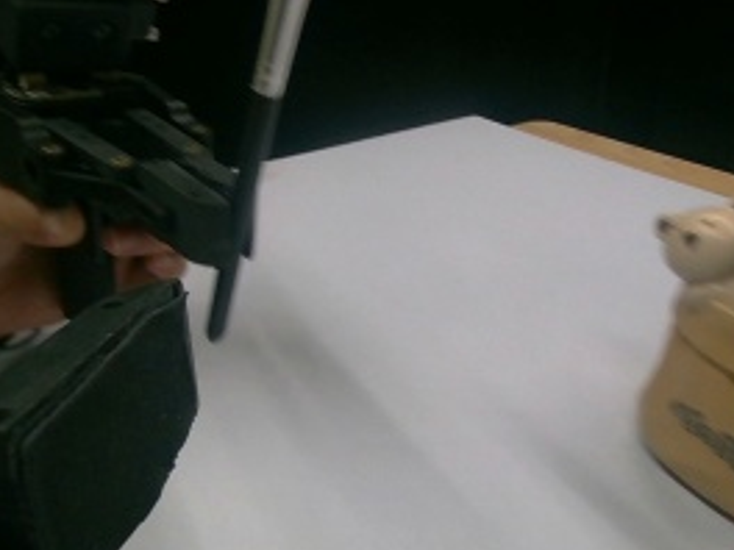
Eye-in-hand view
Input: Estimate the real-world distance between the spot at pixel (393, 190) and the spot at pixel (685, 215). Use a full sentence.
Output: From the spot at pixel (393, 190) to the spot at pixel (685, 215) it is 331 millimetres.
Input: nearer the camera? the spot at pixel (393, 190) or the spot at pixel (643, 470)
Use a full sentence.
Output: Measured from the camera, the closer of the spot at pixel (393, 190) and the spot at pixel (643, 470) is the spot at pixel (643, 470).
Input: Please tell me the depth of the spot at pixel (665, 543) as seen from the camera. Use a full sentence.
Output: Looking through the camera, the spot at pixel (665, 543) is about 198 millimetres away.
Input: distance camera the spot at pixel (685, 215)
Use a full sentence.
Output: In camera coordinates, the spot at pixel (685, 215) has a depth of 192 millimetres.
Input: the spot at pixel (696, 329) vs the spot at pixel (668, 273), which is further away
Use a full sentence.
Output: Given the spot at pixel (696, 329) and the spot at pixel (668, 273), the farther one from the lens is the spot at pixel (668, 273).
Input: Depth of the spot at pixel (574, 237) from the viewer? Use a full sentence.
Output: The spot at pixel (574, 237) has a depth from the camera of 402 millimetres.
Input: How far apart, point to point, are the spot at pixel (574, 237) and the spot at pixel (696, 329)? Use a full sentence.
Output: Between the spot at pixel (574, 237) and the spot at pixel (696, 329), the distance is 219 millimetres.
